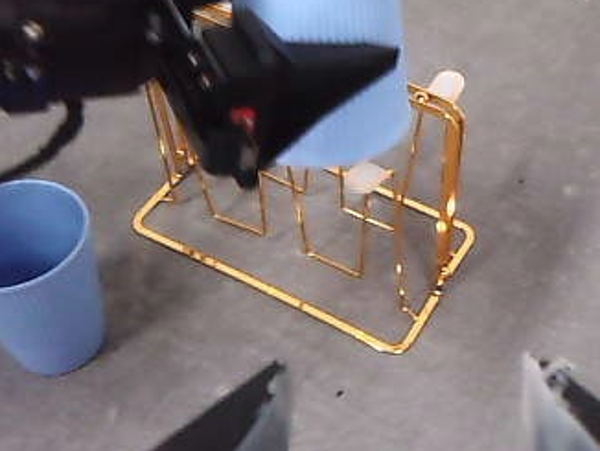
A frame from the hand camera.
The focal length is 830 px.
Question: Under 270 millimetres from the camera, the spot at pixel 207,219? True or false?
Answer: False.

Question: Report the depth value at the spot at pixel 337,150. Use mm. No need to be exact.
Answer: 368 millimetres.

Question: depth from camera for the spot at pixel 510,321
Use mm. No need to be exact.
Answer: 560 millimetres.

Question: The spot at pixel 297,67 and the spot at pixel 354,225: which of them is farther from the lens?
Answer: The spot at pixel 354,225.

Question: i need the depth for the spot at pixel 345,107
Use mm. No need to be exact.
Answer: 349 millimetres.

